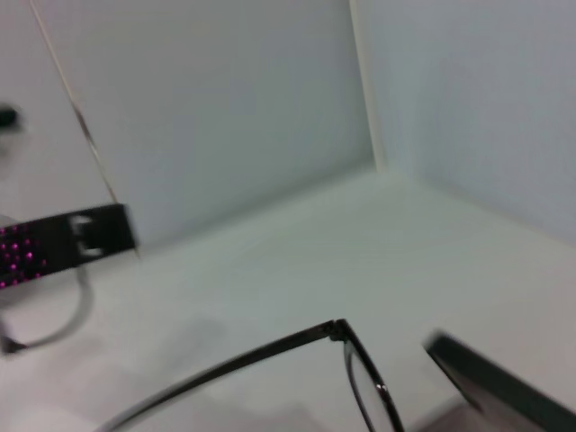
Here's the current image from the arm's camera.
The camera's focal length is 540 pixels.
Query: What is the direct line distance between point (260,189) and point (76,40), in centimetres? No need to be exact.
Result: 33
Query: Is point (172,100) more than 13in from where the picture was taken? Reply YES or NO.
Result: YES
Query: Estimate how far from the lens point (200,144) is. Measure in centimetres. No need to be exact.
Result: 80
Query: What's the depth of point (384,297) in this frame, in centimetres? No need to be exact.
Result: 63
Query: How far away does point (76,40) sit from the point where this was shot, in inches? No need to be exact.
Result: 27
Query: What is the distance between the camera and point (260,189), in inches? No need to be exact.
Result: 34
